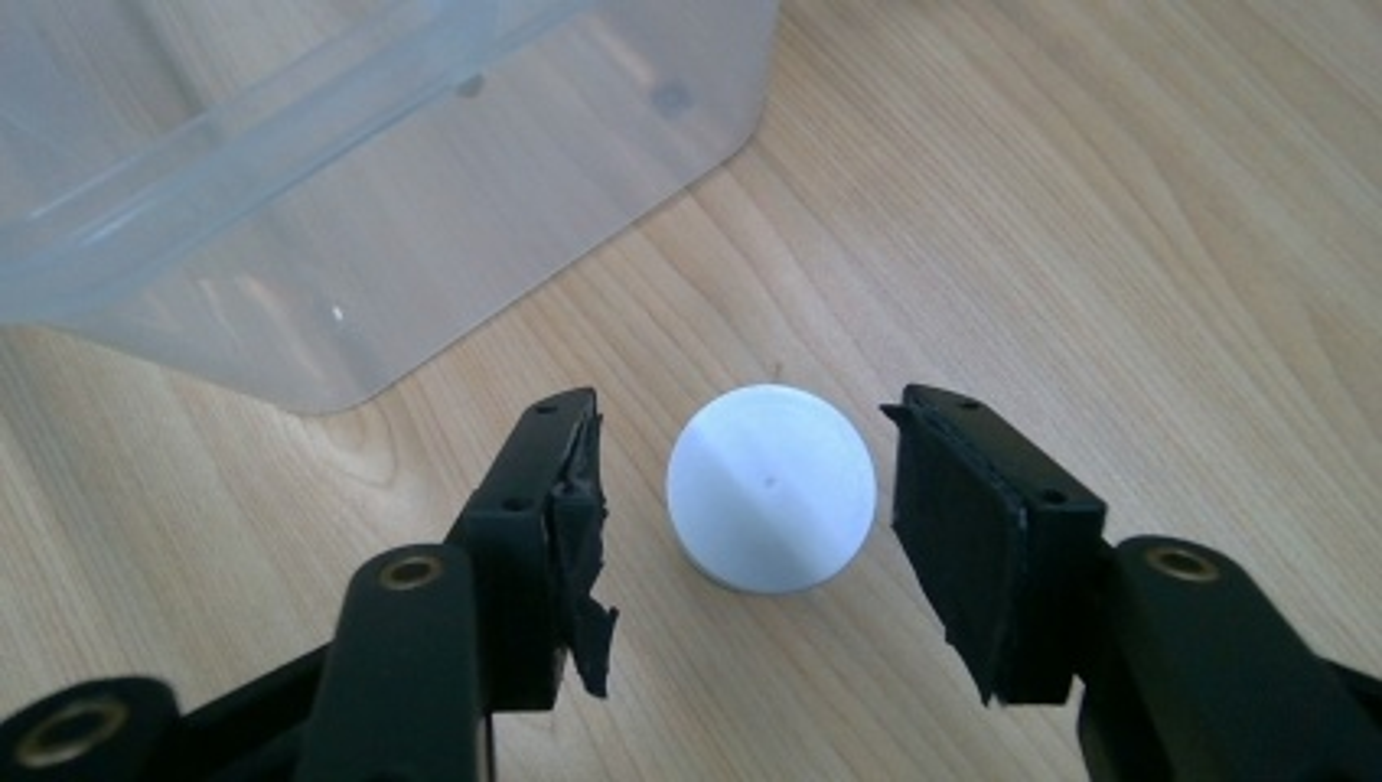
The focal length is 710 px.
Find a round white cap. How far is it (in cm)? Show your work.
Position in the image: (770, 467)
Edge pixels: (669, 488), (875, 488)
Apparent size = 875 - 669 = 206 px
Real size ≈ 3.9 cm
Distance = focal length * real size / apparent size = 710 * 3.9 / 206 = 13.4 cm
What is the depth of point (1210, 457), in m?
0.190
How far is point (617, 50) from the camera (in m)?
0.140
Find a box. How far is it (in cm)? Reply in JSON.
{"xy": [308, 171], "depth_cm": 11.1}
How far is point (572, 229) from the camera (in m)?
0.187
